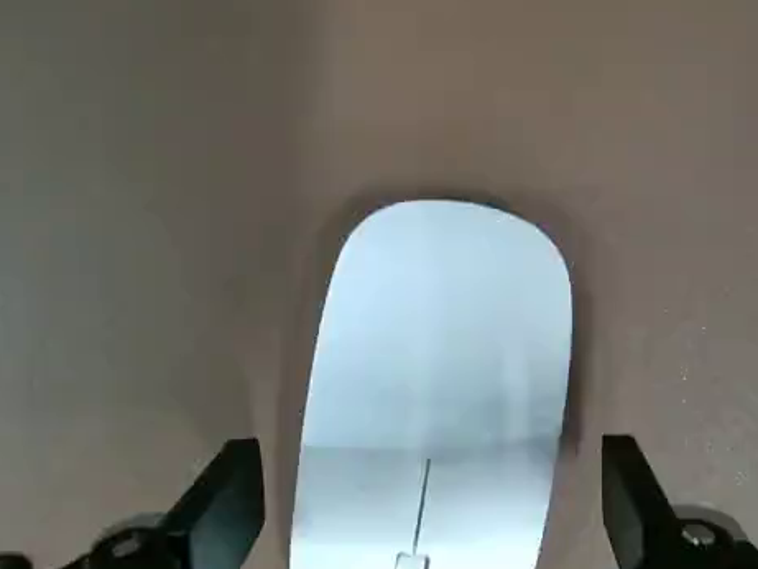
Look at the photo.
Query: What planar move lines the claw up with the white mouse at (439, 379), no forward motion? Roughly is fine. Answer in a sentence.
Result: Go 0 centimetres right and 2 centimetres up.
